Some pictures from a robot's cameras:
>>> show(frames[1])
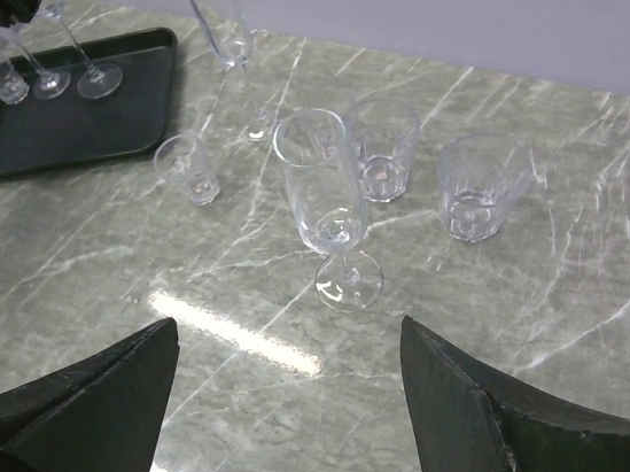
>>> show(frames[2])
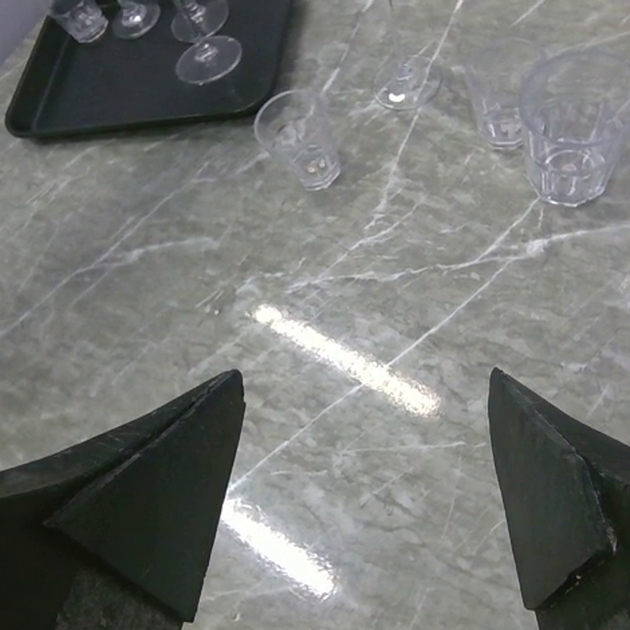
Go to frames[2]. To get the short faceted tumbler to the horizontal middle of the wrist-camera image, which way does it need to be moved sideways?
left

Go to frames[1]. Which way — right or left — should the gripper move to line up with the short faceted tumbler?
right

